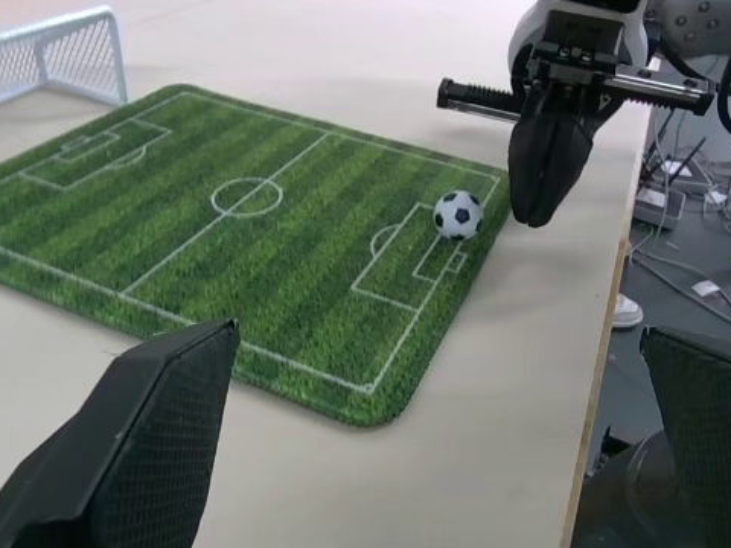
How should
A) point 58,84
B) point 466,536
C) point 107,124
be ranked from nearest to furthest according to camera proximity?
point 466,536, point 107,124, point 58,84

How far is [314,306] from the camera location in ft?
0.757

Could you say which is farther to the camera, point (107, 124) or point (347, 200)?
point (107, 124)

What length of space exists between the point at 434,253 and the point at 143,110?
0.206 m

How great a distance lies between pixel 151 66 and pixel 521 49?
0.861 feet

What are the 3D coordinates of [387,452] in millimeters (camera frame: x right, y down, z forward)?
(7, 55, 181)

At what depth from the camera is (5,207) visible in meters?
0.270

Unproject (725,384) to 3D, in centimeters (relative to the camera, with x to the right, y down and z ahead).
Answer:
(4.6, 1.4, 7.3)

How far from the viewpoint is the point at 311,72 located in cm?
43.9

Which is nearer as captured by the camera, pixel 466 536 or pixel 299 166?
pixel 466 536

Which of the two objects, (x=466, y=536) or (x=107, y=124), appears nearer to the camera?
(x=466, y=536)

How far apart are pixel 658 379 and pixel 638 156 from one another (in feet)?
1.055

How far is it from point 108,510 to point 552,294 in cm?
21.8

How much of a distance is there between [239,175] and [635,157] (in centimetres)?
24.3

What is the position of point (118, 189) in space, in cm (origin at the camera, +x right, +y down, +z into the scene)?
(-11.6, -3.9, 28.9)

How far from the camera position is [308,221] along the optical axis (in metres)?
0.279

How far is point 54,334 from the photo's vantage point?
0.213 m

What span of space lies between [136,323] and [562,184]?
17.8cm

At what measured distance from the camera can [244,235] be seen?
0.875 feet

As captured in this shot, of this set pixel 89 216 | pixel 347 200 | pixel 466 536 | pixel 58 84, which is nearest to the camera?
pixel 466 536

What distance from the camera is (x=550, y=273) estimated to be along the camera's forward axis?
263 mm

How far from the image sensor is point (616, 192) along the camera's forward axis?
330mm

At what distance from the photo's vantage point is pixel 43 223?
26.3 cm
